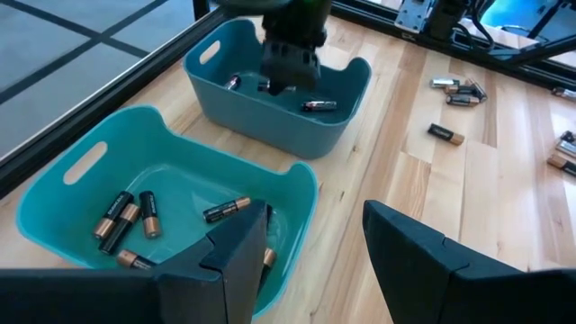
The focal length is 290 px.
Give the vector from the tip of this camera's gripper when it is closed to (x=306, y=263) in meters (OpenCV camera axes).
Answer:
(0.005, 0.079, 0.179)

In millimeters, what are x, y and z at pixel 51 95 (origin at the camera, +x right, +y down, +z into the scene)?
(-1223, -352, 1474)

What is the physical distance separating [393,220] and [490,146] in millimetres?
427

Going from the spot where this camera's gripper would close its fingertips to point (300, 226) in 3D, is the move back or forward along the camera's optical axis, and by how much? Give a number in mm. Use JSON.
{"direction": "forward", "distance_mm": 151}

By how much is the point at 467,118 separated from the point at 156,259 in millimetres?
469

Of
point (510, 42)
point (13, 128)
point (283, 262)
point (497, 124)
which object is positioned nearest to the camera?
point (283, 262)

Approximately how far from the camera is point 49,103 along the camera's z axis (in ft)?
4.72

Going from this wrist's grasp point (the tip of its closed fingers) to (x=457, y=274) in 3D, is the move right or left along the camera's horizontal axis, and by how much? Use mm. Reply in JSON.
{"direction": "right", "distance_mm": 23}

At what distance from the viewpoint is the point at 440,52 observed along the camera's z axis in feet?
1.83

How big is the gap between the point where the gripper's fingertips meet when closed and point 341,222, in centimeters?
21.9

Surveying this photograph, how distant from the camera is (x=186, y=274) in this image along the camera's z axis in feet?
0.19

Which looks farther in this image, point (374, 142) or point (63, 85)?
point (63, 85)

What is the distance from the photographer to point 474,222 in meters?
0.34

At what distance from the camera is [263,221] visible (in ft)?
0.31

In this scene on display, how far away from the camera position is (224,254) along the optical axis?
0.07 m

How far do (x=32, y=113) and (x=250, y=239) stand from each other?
182.6 centimetres

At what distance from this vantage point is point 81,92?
59.53 inches

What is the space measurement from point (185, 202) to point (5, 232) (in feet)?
0.53

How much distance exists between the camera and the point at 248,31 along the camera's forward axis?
401 millimetres

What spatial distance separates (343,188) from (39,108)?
171.3 centimetres

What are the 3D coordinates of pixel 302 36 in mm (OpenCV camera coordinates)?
(12, -128, 290)

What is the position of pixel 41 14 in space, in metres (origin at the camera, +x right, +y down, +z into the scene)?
(-1.614, -0.971, 1.872)

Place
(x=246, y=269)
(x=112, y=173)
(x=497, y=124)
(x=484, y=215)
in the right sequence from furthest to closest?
1. (x=497, y=124)
2. (x=484, y=215)
3. (x=112, y=173)
4. (x=246, y=269)

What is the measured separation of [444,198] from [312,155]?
0.17 metres

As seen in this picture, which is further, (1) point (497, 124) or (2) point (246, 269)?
(1) point (497, 124)

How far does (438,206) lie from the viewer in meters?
0.35

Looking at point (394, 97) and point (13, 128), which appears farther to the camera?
point (13, 128)
